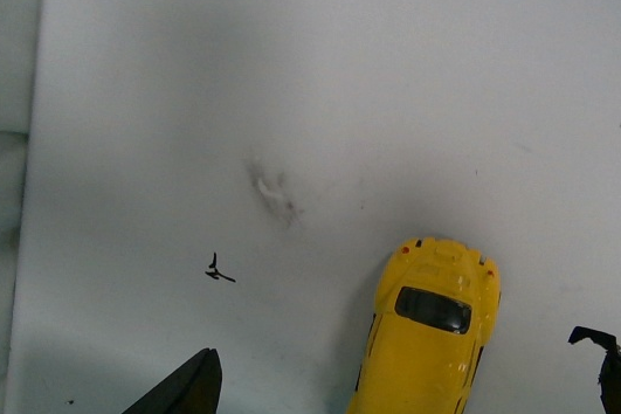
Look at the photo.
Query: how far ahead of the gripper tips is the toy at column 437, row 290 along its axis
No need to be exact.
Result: 6 centimetres or so.
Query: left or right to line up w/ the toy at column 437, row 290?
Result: My answer: right.
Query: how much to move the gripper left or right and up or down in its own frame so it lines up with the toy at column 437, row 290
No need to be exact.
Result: The gripper should go 2 centimetres to the right and 3 centimetres down.
